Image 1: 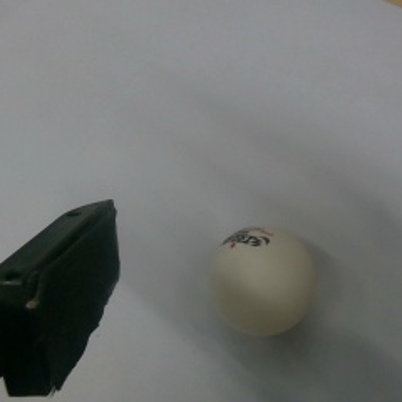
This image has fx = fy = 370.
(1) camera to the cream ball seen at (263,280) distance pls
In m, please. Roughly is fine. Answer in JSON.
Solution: {"estimate_m": 0.12}
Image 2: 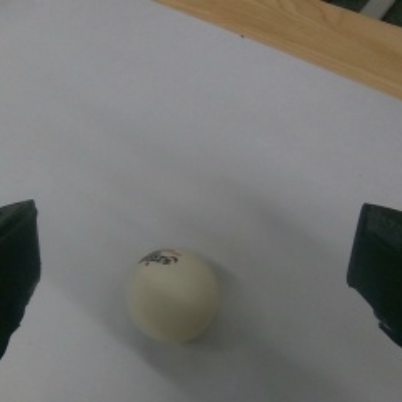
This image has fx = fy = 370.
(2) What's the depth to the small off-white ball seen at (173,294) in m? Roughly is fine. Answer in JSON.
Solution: {"estimate_m": 0.14}
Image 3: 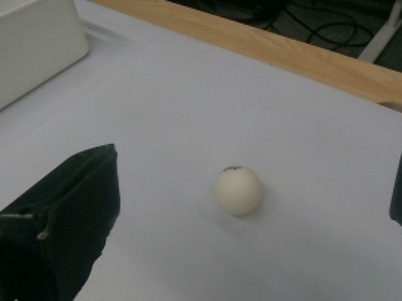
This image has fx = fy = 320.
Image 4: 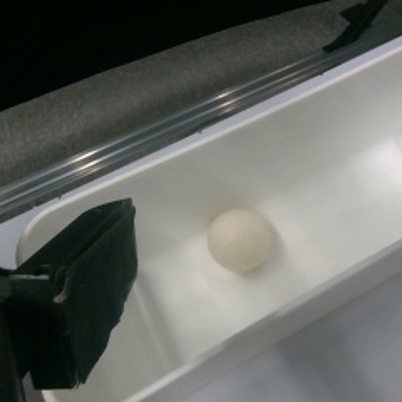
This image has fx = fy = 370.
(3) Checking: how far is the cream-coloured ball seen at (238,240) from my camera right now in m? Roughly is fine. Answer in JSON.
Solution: {"estimate_m": 0.24}
